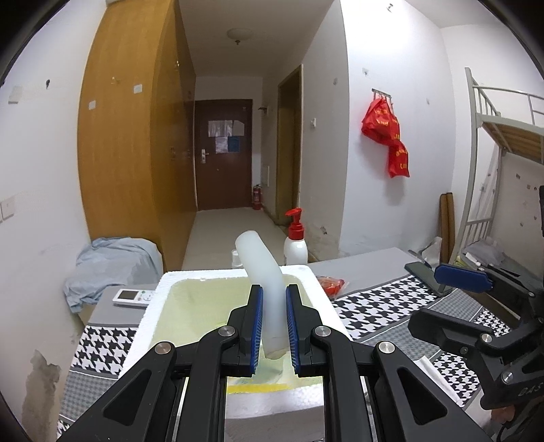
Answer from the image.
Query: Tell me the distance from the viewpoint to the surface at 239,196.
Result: about 3.825 m
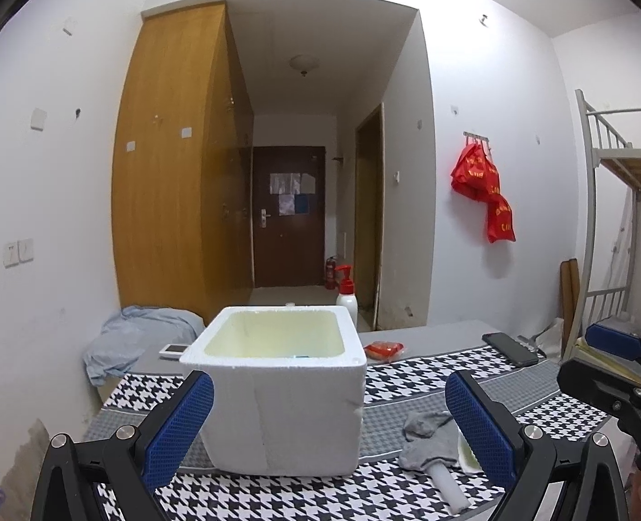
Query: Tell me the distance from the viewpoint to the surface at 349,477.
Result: about 0.253 m
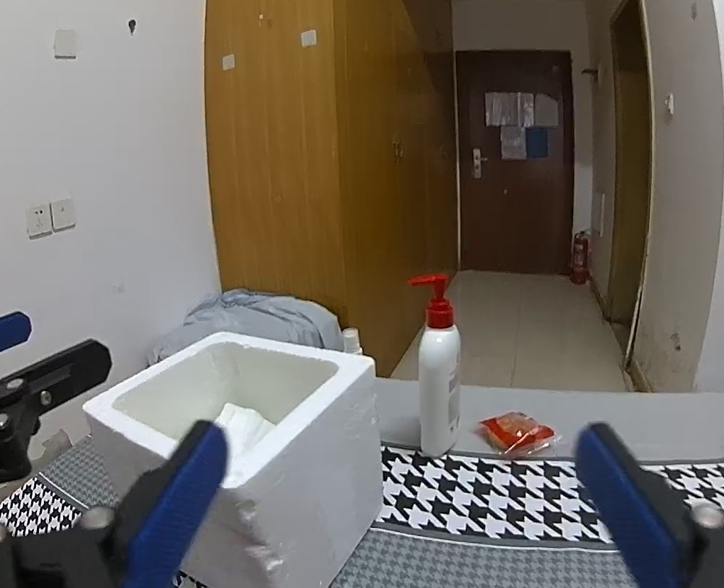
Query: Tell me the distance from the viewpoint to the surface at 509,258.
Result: about 3.792 m
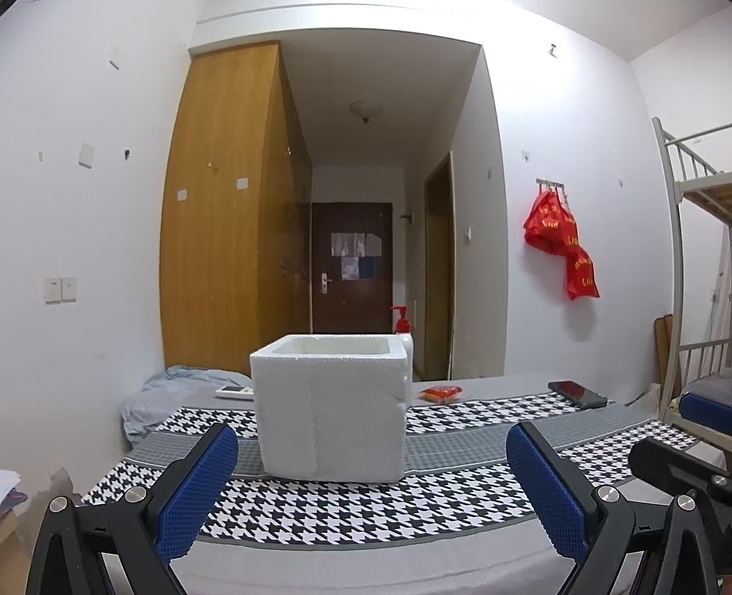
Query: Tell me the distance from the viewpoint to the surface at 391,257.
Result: about 4.172 m
